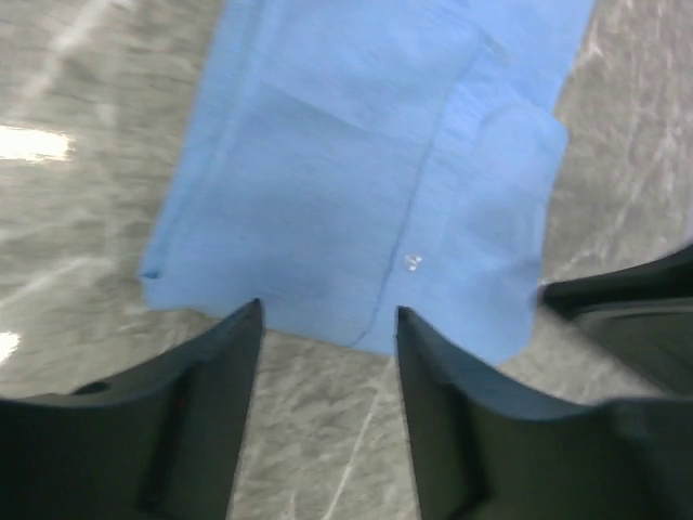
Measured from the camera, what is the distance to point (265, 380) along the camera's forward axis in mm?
269

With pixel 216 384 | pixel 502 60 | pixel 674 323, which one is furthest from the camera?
pixel 502 60

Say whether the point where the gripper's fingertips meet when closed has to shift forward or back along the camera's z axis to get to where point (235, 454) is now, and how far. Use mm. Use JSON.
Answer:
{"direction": "back", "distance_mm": 29}

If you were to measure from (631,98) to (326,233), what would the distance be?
14.94 inches

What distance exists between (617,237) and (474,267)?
23.9 cm

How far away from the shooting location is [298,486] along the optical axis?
29.4cm

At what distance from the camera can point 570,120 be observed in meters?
0.380

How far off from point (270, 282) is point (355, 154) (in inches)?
3.61

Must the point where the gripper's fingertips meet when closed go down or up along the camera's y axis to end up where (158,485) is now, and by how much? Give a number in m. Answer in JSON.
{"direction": "down", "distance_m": 0.021}

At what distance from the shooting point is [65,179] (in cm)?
20.0

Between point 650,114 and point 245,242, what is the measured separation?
1.511 ft

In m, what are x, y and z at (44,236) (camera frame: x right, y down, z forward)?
(-0.142, -0.012, 0.199)

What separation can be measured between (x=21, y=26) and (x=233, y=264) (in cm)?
13.9

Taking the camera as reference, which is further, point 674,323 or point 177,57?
point 177,57

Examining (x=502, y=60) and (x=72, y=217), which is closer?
(x=72, y=217)

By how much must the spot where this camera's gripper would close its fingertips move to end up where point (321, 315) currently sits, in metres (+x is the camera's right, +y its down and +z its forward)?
(-0.008, 0.014, 0.107)

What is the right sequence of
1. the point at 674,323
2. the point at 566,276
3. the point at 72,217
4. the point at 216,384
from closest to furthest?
the point at 216,384, the point at 674,323, the point at 72,217, the point at 566,276

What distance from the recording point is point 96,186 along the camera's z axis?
20.6 cm

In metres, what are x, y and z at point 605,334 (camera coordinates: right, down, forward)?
(0.116, 0.032, 0.186)

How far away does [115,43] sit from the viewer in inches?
7.91

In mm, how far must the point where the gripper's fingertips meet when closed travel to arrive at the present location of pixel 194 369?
67

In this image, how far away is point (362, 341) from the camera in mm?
280

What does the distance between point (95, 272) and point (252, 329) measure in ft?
0.402

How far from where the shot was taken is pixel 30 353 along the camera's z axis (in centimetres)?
20.4

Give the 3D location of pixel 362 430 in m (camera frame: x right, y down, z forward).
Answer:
(0.013, 0.125, 0.314)

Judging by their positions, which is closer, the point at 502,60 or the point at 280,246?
the point at 280,246

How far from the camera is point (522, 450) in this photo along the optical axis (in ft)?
0.161
